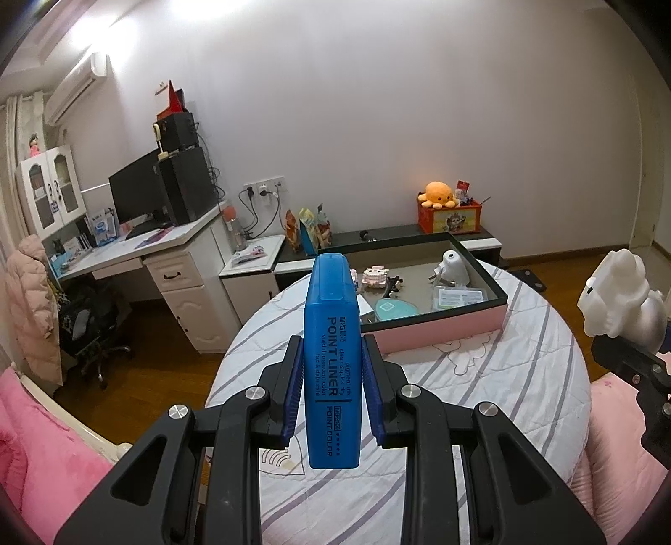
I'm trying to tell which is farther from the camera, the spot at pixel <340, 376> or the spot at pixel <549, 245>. spot at pixel <549, 245>
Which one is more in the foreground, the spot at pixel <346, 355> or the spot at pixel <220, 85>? spot at pixel <346, 355>
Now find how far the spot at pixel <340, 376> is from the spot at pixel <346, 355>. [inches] 0.4
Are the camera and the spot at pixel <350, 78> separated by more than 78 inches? no
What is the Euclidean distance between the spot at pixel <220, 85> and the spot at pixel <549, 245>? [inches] 98.4
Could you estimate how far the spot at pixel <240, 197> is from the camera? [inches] 55.7
